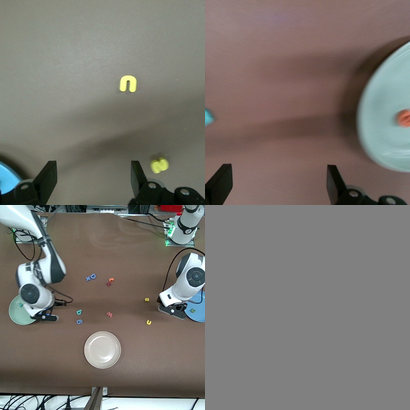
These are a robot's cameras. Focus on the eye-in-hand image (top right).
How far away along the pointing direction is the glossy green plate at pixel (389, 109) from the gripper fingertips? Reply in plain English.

The forward offset of the glossy green plate at pixel (389, 109) from the gripper's fingertips along the gripper's pointing direction is 9 cm.

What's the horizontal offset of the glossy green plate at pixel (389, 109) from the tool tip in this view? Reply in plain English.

Laterally, the glossy green plate at pixel (389, 109) lies away from the gripper tips by 15 cm to the right.

